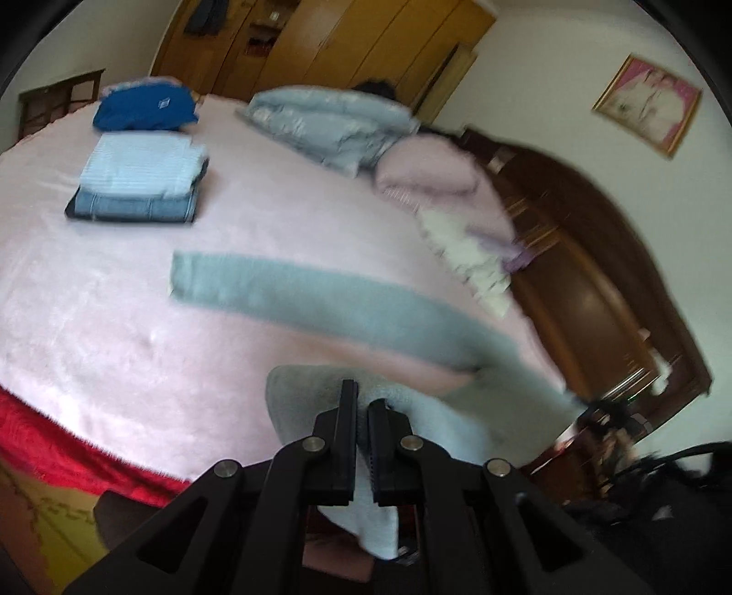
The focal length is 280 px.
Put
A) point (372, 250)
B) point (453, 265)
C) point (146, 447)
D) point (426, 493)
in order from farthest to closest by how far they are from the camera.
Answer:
point (453, 265)
point (372, 250)
point (146, 447)
point (426, 493)

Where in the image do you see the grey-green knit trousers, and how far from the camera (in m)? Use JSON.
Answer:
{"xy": [320, 298], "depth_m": 0.436}

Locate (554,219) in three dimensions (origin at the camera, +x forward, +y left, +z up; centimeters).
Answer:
(103.9, -92.8, 45.1)

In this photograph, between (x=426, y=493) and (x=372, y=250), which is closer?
(x=426, y=493)

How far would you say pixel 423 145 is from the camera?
1.039 m

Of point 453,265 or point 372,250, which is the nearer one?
point 372,250

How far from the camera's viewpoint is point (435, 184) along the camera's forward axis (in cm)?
91.1

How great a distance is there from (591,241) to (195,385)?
1.369 metres

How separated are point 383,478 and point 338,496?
0.044 feet

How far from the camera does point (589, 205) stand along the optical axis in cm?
86.3

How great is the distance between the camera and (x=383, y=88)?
1.846 meters

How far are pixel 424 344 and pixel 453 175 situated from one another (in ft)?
2.408

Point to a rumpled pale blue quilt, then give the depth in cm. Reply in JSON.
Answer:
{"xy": [330, 123], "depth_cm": 86.5}

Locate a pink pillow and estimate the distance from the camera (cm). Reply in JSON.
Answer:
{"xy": [430, 169], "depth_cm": 90.6}

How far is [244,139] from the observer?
2.559ft

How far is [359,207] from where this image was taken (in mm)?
791

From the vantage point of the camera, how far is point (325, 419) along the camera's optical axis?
3.88 inches

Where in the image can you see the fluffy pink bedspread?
[92,298]

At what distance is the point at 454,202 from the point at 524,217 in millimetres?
461

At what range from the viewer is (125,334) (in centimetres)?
25.0

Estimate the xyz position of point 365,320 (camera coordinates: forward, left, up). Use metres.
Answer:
(0.454, -0.011, -0.009)
